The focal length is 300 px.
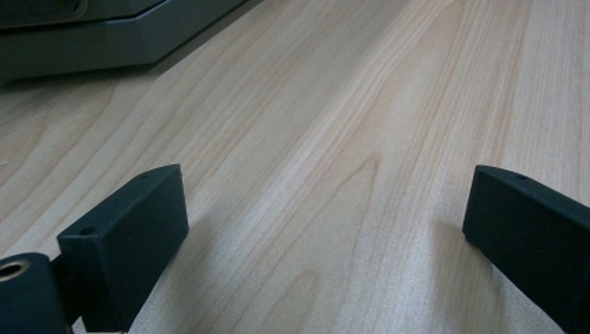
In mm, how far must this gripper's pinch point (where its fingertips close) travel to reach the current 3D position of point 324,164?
16

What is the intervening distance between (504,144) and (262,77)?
0.397ft

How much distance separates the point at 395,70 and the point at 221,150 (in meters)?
0.103

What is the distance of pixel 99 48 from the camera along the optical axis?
0.159 m

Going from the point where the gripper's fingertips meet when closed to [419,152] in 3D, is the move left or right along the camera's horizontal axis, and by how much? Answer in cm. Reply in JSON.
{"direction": "right", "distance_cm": 4.4}

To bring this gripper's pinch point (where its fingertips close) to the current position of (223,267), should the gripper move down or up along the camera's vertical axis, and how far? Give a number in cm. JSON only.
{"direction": "down", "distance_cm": 2.7}

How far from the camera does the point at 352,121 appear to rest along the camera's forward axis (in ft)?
0.464

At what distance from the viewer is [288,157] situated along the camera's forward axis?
5.13 inches

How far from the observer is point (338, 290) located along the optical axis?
9.6 centimetres

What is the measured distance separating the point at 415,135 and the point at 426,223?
43 mm

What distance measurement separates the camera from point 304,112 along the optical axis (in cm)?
14.7

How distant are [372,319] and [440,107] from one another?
4.05 inches

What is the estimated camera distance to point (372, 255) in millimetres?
103

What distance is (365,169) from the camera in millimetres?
125

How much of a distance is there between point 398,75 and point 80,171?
0.526 ft

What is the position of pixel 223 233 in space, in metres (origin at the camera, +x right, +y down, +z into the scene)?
(-0.026, 0.024, 0.110)

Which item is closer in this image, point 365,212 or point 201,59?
point 365,212

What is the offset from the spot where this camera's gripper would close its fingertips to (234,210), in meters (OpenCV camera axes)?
(-0.033, 0.009, 0.002)

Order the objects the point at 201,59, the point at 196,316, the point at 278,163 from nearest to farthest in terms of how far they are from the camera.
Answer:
the point at 196,316 < the point at 278,163 < the point at 201,59

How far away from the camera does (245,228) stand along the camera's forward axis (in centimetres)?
11.1

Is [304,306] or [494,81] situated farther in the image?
[494,81]

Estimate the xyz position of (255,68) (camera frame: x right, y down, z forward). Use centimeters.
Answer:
(-2.3, -5.6, 17.1)

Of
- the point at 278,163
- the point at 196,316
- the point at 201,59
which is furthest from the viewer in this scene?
the point at 201,59

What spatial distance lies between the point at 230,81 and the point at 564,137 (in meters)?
0.160

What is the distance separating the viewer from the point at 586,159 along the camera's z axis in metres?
0.123

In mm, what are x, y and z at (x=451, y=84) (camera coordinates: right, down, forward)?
(80, -43, 155)

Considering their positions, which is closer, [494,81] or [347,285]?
[347,285]
